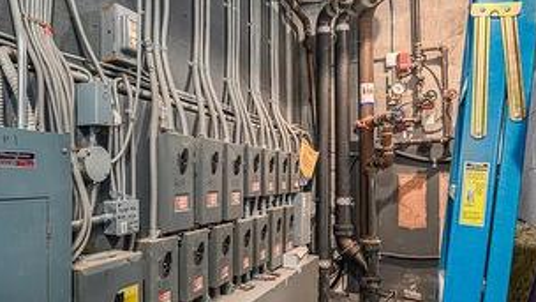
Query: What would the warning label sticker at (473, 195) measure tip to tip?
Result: 6.2 inches.
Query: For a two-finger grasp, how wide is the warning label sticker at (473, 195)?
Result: 2.2 inches.
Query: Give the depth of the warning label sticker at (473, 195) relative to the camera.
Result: 44.3 inches.
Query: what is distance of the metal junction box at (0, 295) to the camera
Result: 41.2 inches.
